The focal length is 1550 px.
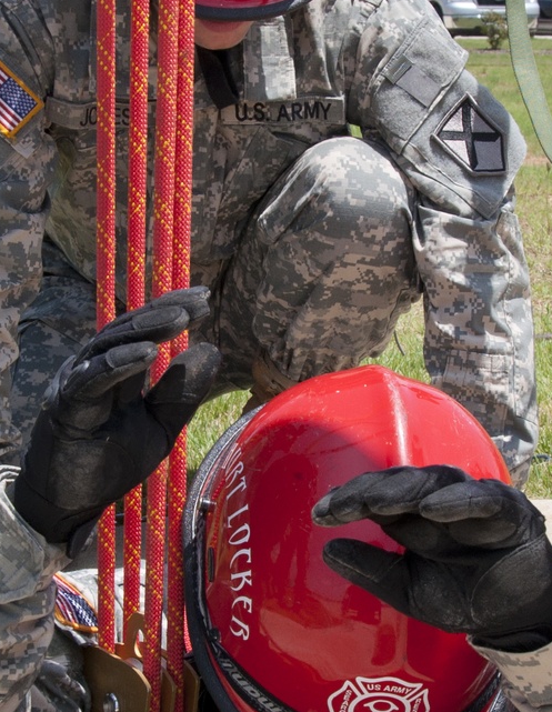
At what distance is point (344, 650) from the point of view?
193cm

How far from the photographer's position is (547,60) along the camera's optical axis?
1771 cm

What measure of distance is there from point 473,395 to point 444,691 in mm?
1099

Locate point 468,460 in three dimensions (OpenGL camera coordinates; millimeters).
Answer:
(252, -137, -2036)

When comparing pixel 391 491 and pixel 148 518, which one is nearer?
pixel 391 491

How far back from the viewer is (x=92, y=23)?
118 inches

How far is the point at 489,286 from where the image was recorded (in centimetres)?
300

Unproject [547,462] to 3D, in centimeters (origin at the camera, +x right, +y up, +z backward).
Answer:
(68, -27, -387)

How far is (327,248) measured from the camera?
10.4ft

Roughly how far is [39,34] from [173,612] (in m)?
1.30

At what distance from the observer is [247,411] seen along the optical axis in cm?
303

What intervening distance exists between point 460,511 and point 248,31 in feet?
5.59

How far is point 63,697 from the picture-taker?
2231 millimetres

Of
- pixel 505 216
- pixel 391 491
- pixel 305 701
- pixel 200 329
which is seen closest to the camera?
pixel 391 491

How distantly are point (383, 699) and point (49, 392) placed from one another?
1.84 ft

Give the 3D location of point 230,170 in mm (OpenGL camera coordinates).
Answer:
(-98, 398, -3325)

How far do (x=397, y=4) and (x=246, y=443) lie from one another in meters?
1.30

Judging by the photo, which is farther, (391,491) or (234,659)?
(234,659)

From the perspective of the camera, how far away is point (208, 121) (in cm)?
319

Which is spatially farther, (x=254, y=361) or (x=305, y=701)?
(x=254, y=361)

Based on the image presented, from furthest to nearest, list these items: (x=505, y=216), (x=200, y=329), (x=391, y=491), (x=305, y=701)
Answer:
(x=200, y=329)
(x=505, y=216)
(x=305, y=701)
(x=391, y=491)

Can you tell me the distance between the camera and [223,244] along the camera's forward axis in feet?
11.5

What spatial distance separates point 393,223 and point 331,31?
1.35 ft
